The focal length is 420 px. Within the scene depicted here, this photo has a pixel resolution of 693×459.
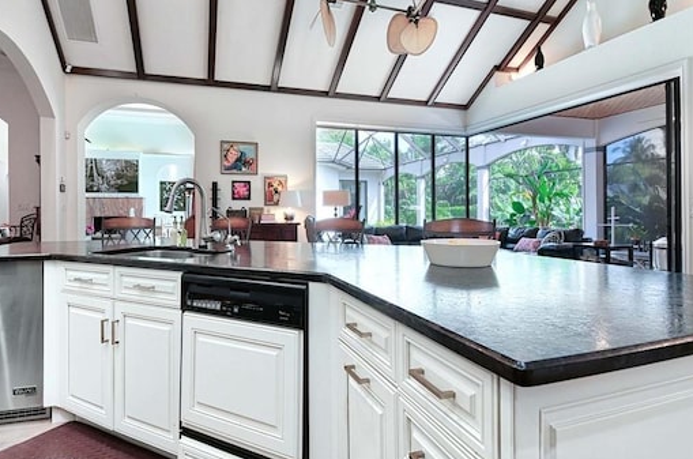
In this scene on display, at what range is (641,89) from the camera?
16.4 feet

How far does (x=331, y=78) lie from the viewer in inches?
263

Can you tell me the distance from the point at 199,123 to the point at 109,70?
1.41m

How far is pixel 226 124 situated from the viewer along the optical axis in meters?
6.45

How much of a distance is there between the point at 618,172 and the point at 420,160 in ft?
11.5

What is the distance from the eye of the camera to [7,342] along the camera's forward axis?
6.74ft

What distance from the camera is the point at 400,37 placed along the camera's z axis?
2964 millimetres

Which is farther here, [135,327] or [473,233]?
[473,233]

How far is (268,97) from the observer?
6671 millimetres

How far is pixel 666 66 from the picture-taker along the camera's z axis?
458 cm

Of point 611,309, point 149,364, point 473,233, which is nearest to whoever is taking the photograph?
point 611,309

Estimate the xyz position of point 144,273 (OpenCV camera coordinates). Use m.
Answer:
(-0.89, 0.19, 1.78)

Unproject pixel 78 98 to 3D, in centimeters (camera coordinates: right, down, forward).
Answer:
(-382, -186, 559)

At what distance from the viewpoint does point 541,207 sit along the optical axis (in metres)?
8.43

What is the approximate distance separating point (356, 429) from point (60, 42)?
20.4 ft

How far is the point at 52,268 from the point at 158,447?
41.5 inches

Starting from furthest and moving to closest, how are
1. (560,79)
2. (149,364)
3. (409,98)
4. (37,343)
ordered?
(409,98), (560,79), (37,343), (149,364)

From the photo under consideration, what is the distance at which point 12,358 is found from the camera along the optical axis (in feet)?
6.77

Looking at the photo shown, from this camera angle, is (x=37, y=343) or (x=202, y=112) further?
(x=202, y=112)

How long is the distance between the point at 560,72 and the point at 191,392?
628 centimetres

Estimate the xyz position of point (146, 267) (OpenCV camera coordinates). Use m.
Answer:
(-0.88, 0.17, 1.78)

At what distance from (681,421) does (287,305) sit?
104cm

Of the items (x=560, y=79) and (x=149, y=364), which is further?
(x=560, y=79)
